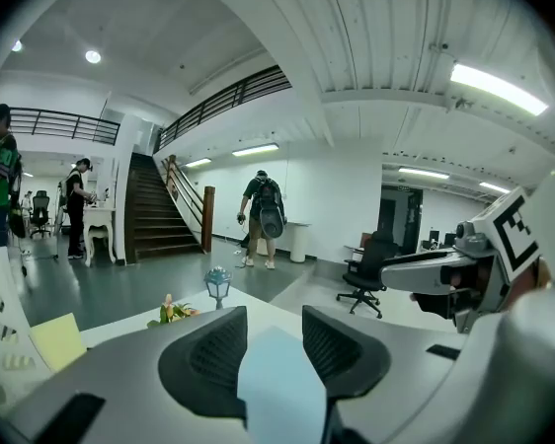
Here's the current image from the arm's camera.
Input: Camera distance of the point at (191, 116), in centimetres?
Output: Approximately 340.8 centimetres.
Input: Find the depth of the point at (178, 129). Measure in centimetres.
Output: Approximately 371.4 centimetres.
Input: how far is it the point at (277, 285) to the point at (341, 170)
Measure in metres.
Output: Approximately 2.443 metres.
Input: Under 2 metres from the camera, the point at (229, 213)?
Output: No.
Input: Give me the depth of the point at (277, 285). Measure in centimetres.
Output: Approximately 171.3 centimetres.
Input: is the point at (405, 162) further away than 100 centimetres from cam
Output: Yes.
